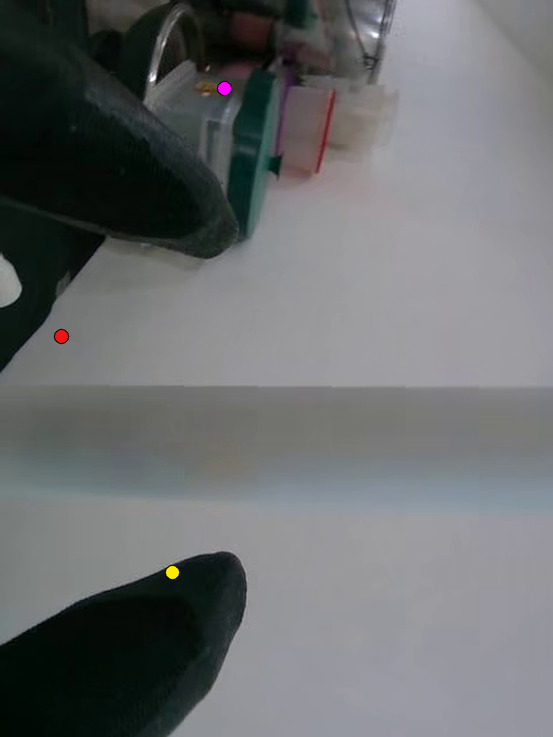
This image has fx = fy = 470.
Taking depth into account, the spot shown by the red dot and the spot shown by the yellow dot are 81 cm apart.
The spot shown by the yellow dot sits 9 cm from the camera.
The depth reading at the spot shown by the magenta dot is 98 cm.
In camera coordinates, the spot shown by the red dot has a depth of 82 cm.
